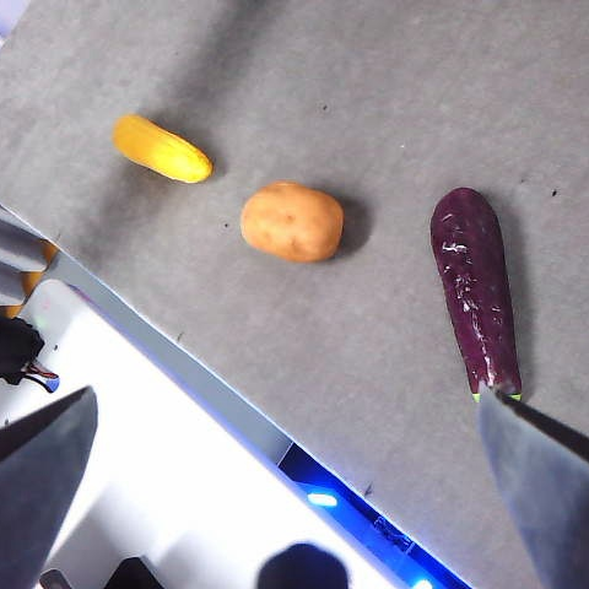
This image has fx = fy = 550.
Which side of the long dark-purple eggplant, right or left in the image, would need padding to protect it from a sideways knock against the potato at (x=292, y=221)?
left
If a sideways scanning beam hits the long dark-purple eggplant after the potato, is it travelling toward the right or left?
right
